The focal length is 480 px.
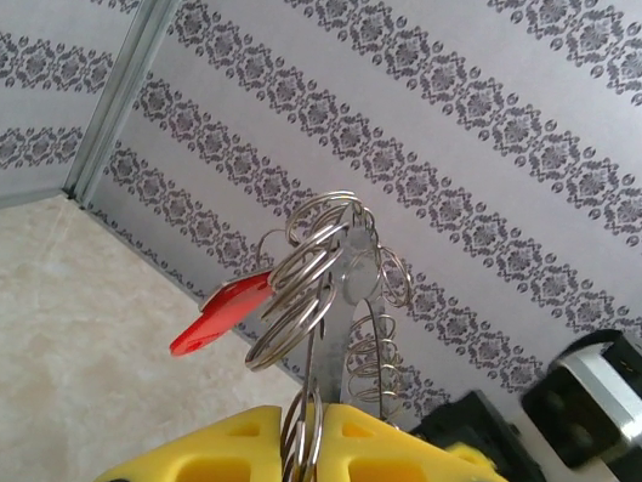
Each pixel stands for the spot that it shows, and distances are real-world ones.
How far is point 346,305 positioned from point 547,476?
210 millimetres

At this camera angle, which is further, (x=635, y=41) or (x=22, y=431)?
(x=635, y=41)

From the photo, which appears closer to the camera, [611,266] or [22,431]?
[22,431]

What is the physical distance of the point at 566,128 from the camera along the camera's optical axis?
0.633 meters

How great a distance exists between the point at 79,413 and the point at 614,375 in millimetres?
482

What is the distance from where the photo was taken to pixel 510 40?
0.626 m

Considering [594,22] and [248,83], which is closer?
[594,22]

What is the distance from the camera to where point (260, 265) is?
796 mm

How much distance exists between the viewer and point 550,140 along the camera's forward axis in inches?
25.26

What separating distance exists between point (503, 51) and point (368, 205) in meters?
0.268

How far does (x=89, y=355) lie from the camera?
547 mm

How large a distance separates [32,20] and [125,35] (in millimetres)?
172

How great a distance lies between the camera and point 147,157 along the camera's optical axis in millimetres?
805

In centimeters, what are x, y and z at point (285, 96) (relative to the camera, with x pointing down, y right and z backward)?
(-21.6, -5.3, -71.9)

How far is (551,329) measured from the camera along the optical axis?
0.696 meters

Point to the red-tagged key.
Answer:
[220,313]

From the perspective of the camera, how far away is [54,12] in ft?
1.934

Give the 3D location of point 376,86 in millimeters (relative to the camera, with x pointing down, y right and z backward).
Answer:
(-216, 78, -682)
